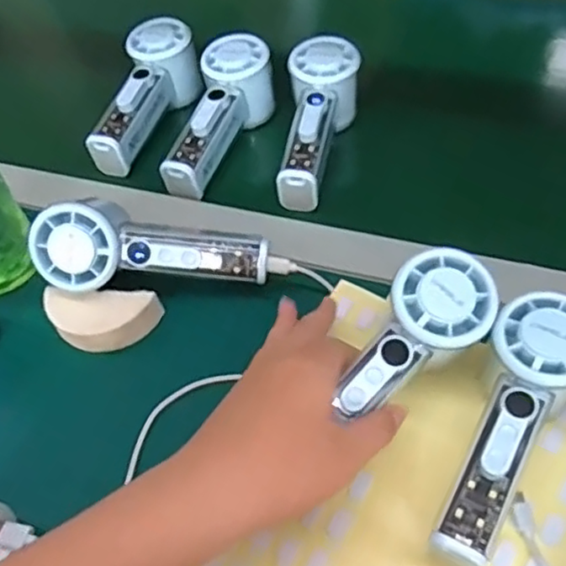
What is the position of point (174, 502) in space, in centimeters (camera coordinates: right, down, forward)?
(-4.6, 9.3, 26.7)

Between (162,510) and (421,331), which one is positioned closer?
(162,510)

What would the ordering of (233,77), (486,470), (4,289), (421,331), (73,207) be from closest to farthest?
1. (486,470)
2. (421,331)
3. (73,207)
4. (4,289)
5. (233,77)

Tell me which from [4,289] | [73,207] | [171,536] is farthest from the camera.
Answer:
[4,289]

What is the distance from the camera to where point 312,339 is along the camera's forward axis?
354 mm

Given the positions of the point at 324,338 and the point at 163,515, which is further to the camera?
the point at 324,338

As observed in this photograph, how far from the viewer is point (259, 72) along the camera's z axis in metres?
0.566

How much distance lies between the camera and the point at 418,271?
0.357 metres

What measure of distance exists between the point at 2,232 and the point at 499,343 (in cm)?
34.7

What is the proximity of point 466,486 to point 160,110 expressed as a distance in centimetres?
42.7

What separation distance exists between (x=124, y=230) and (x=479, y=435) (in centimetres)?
26.2

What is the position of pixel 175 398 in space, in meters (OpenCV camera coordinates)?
(-0.068, 0.073, 0.406)

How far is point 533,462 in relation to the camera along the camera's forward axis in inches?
13.94

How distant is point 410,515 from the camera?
341 millimetres

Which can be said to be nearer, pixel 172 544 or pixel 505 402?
pixel 172 544

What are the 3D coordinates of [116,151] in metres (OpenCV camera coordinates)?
(-0.135, -0.106, 0.542)

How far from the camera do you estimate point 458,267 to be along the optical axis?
1.173ft

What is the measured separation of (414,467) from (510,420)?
67 millimetres

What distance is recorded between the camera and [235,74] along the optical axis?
556mm

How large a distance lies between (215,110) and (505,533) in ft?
1.275

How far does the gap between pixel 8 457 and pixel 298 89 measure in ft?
1.180

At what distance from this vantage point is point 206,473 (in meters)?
0.280

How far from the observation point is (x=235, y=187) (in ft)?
1.869
